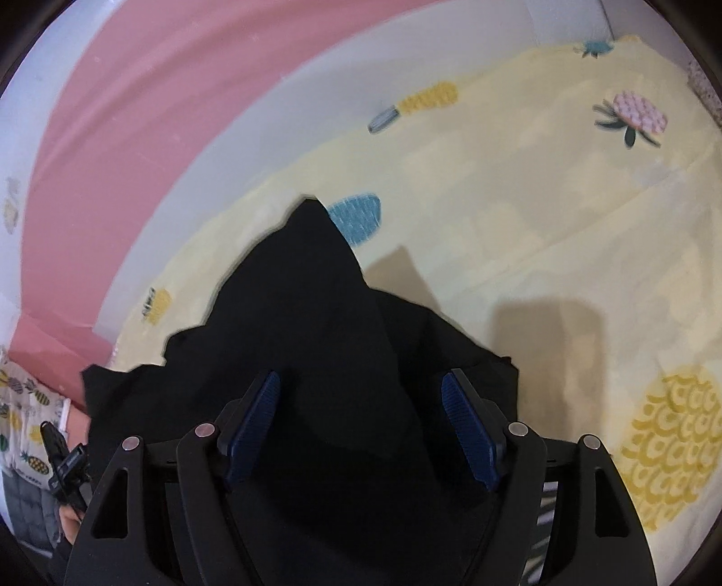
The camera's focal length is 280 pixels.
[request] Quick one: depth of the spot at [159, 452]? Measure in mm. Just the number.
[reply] 62
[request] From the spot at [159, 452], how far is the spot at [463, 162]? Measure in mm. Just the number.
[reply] 353
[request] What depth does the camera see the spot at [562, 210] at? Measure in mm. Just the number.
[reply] 188
